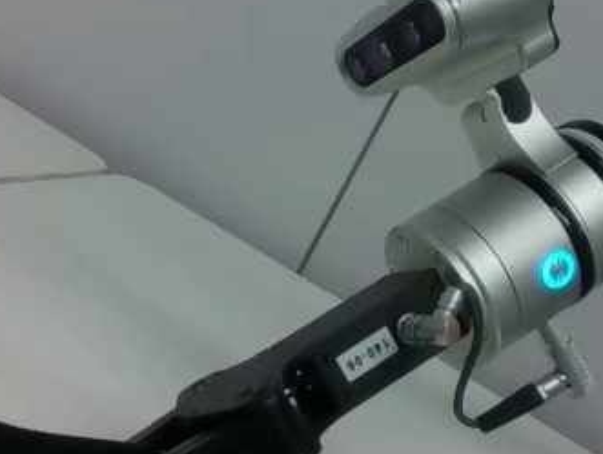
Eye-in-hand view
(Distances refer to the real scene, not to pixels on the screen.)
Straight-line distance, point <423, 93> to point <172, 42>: 0.210 m.
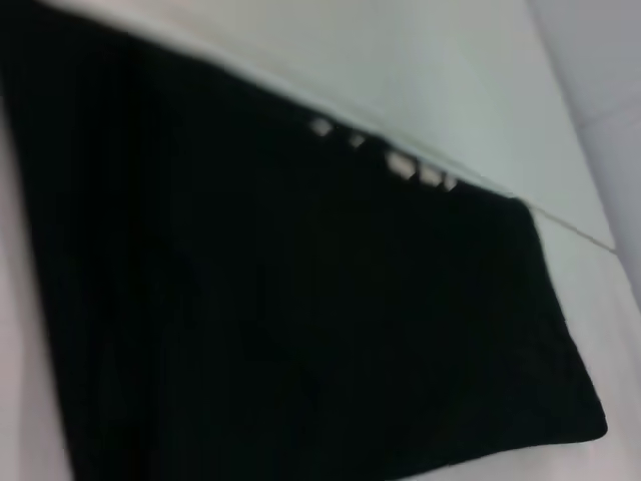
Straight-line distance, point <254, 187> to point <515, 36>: 0.732 m.
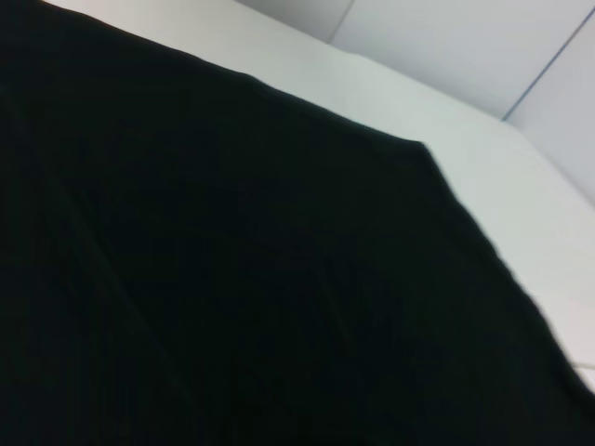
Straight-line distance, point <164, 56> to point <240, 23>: 0.211 m.
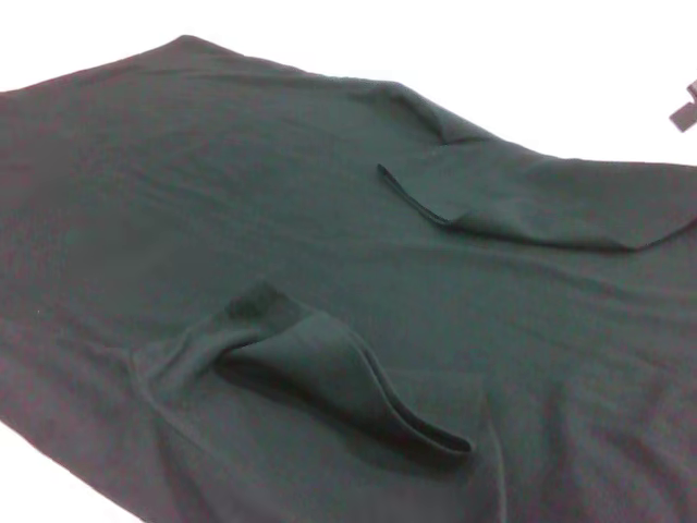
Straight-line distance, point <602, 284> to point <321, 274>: 0.169 m.
